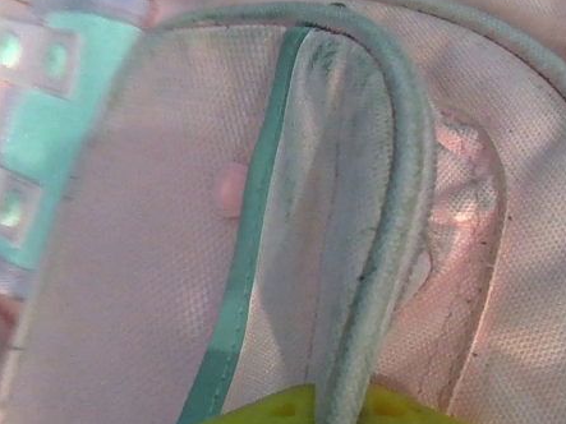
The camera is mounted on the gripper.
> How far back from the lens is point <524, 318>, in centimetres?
9.2 centimetres
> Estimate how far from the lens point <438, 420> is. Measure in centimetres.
7.1 centimetres
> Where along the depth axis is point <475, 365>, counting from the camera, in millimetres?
94 millimetres
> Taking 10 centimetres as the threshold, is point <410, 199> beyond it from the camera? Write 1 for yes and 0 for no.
0
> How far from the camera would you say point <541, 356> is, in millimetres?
89 millimetres
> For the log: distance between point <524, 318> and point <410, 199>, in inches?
1.4 inches
